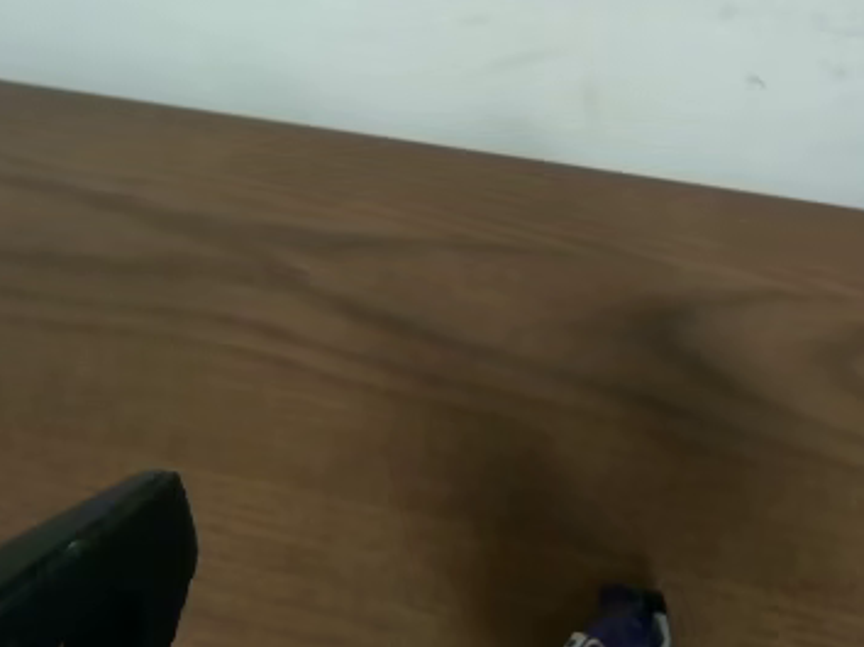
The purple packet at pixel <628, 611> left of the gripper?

no

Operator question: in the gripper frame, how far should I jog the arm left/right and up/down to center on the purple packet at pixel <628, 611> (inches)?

right 1.1 inches, then down 6.2 inches

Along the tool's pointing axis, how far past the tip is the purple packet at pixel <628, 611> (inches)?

4.4 inches

